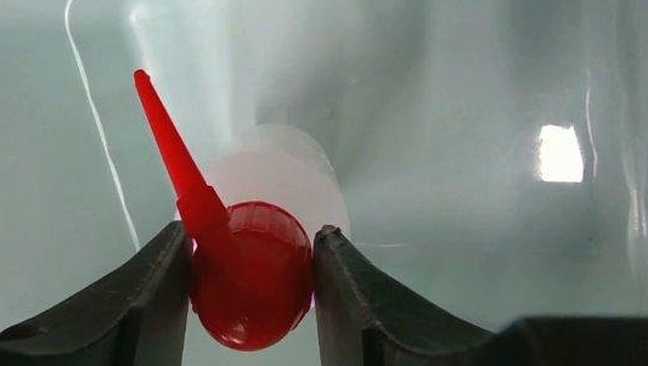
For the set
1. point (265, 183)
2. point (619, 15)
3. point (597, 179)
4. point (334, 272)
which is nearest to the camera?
point (334, 272)

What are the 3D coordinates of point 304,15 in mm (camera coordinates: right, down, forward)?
(-10, -81, 254)

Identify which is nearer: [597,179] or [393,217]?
[597,179]

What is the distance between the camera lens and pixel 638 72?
0.21 m

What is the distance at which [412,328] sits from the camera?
7.5 centimetres

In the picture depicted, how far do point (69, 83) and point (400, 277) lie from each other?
210 mm

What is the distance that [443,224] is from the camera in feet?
0.87

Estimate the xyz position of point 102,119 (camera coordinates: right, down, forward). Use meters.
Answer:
(-0.129, -0.037, 0.293)

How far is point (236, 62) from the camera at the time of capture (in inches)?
11.08

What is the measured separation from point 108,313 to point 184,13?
0.24 metres

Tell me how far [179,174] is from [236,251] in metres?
0.02

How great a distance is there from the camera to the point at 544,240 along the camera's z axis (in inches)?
9.71

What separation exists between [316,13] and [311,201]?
0.12 meters

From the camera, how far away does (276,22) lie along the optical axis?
0.859 feet

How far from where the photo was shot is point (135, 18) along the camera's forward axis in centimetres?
29.8

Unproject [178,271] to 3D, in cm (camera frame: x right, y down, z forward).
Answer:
(-3.2, 1.9, 11.2)

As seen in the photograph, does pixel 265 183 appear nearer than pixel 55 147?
Yes

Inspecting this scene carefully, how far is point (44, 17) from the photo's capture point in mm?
258

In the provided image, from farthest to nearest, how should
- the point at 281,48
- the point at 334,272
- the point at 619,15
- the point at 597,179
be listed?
the point at 281,48
the point at 597,179
the point at 619,15
the point at 334,272

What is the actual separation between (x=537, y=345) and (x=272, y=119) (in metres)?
0.26

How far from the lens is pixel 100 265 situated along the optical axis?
291mm

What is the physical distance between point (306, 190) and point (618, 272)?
0.15m
